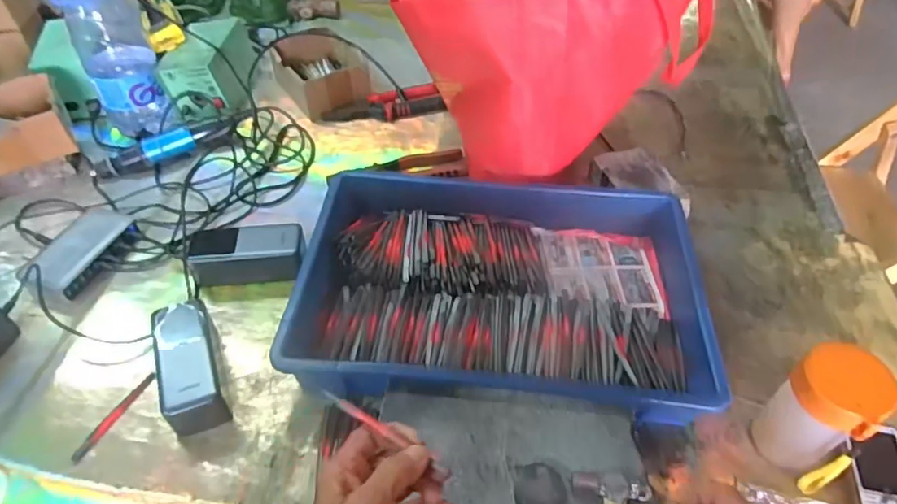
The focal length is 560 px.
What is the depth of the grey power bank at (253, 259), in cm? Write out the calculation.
Edges: (187, 259), (304, 249)
Actual span ≈ 14.1 cm
Span in pixels = √((304 − 187)² + (259 − 249)²) = 117 px
Depth = focal length × actual span ÷ span in pixels = 560 × 14.1 ÷ 117 = 67.5 cm
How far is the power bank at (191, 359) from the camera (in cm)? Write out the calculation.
Edges: (178, 303), (200, 433)
Actual span ≈ 13.4 cm
Span in pixels = √((200 − 178)² + (433 − 303)²) = 132 px
Depth = focal length × actual span ÷ span in pixels = 560 × 13.4 ÷ 132 = 56.8 cm
